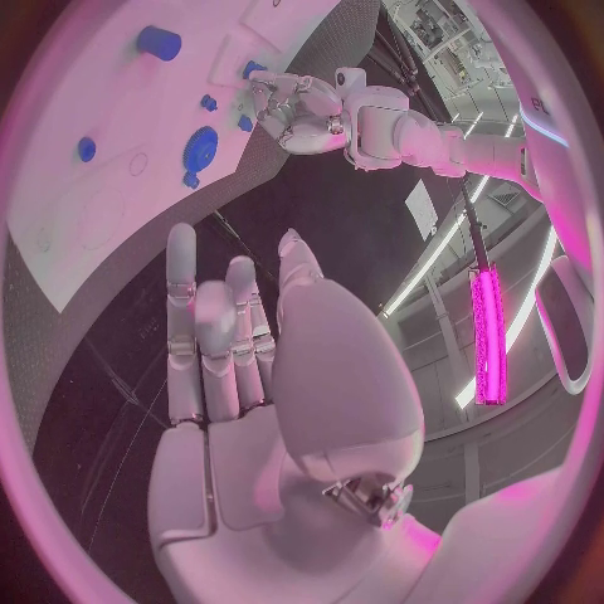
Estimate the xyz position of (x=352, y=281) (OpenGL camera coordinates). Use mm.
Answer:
(392, 114, -1133)

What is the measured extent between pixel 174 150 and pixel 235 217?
915mm

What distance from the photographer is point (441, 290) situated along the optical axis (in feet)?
7.865

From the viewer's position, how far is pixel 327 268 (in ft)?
3.622

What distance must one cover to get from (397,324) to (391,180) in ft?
8.221

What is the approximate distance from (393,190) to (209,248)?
117.3 cm

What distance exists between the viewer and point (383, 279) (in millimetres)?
1126

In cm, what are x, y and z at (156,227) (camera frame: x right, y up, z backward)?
(-23.2, 9.9, -21.5)

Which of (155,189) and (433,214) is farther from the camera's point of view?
(433,214)

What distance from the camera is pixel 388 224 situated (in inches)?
39.09

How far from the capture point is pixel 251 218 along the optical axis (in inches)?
39.27

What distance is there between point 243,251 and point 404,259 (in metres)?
1.116

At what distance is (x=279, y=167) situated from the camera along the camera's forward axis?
68.7 cm

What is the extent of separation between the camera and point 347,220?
0.998 metres

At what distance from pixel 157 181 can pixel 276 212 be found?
890mm

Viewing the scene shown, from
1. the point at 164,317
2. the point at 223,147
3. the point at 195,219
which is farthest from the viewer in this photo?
the point at 164,317

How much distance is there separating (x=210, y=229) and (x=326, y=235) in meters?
0.710

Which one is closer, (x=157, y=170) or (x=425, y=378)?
(x=157, y=170)

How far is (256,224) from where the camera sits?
1.011m

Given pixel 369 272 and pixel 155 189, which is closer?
pixel 155 189

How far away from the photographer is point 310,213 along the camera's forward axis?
988 mm

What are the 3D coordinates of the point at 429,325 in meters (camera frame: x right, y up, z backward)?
(2.230, -0.316, -2.317)

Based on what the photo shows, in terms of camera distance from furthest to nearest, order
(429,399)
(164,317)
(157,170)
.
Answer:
(429,399) > (164,317) > (157,170)
